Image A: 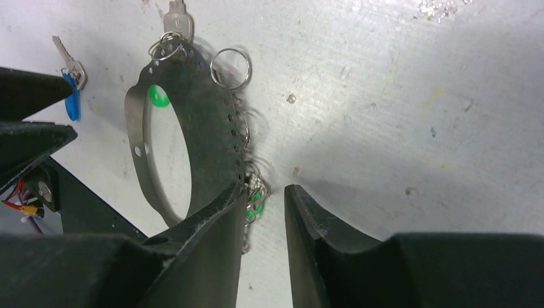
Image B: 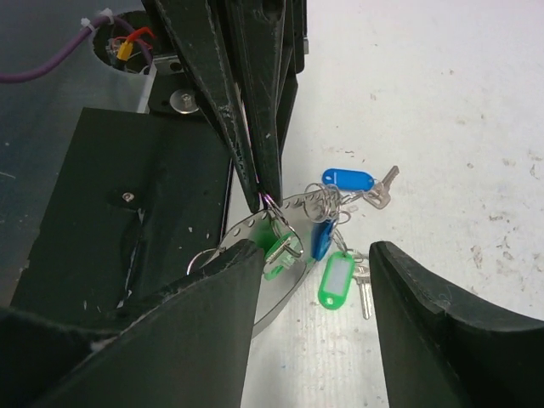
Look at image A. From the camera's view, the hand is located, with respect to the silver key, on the right.
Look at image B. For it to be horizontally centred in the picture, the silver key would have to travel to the left.
